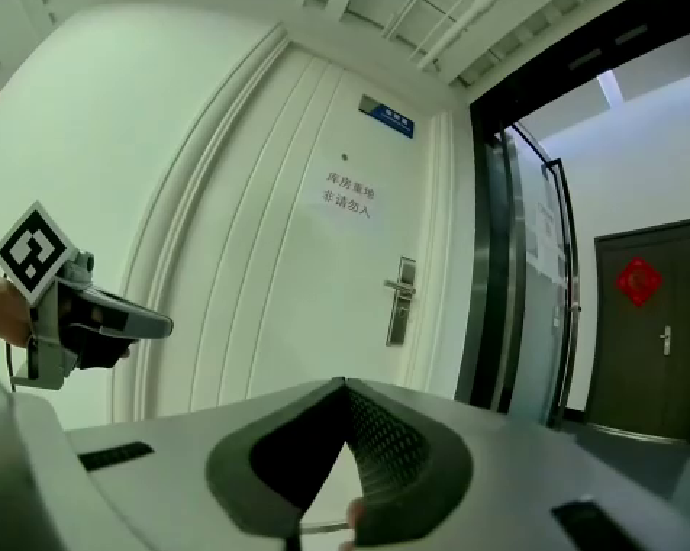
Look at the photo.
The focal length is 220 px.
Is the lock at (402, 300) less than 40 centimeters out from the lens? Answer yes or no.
No

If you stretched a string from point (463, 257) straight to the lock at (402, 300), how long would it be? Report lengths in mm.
Just about 369 millimeters.

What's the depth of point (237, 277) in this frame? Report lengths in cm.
It's 58.0 centimeters away.

